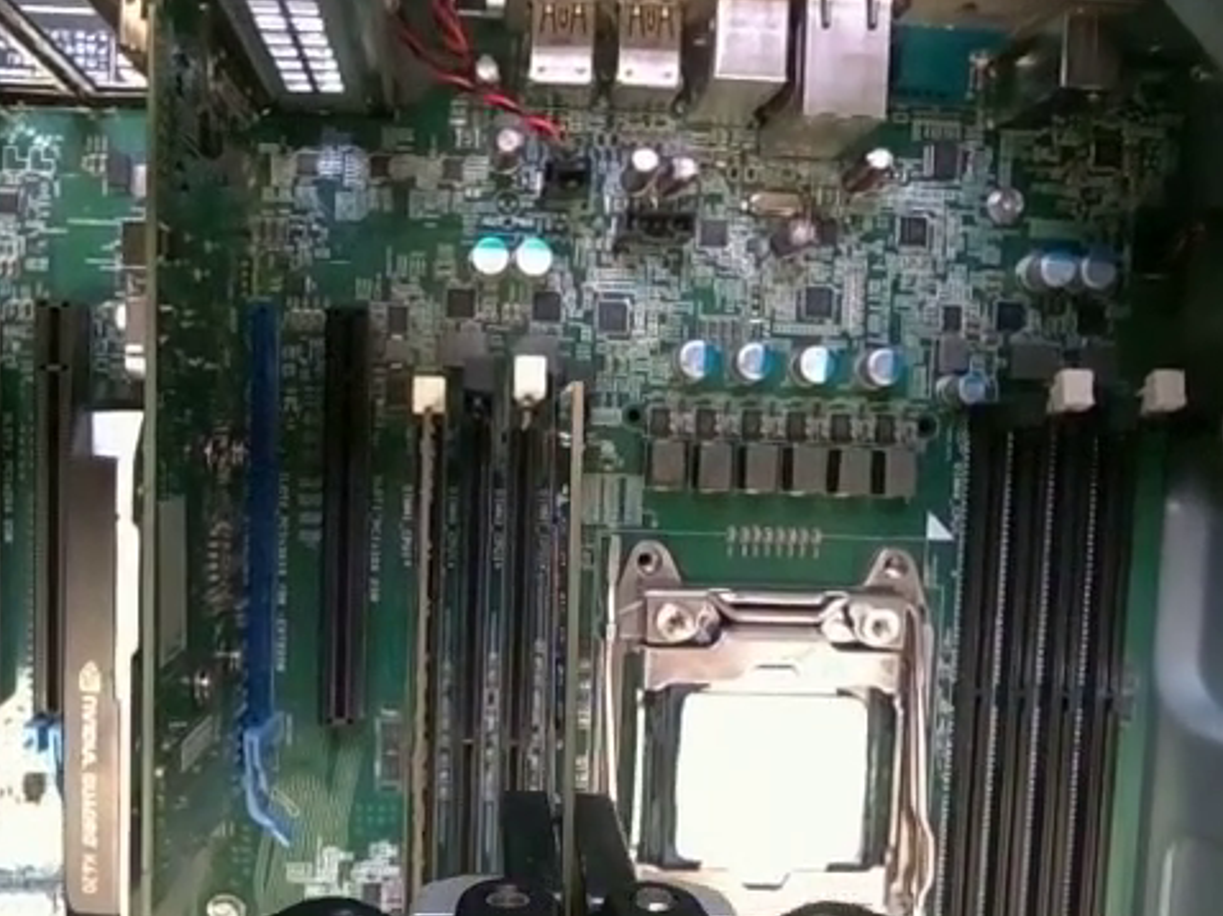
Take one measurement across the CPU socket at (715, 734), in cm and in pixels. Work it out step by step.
True size ≈ 7.5 cm
Opposite edges: (599, 734), (930, 734)
Size in pixels = 930 - 599 = 331 px
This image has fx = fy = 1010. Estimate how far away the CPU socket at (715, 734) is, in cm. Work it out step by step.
Distance = focal length * true size / size in pixels = 1010 * 7.5 / 331 = 22.9 cm
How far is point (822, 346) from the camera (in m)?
0.224
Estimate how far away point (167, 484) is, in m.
0.157
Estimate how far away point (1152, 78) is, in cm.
22.3
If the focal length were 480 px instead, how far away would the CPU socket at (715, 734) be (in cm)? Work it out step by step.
Distance = focal length * true size / size in pixels = 480 * 7.5 / 331 = 10.9 cm
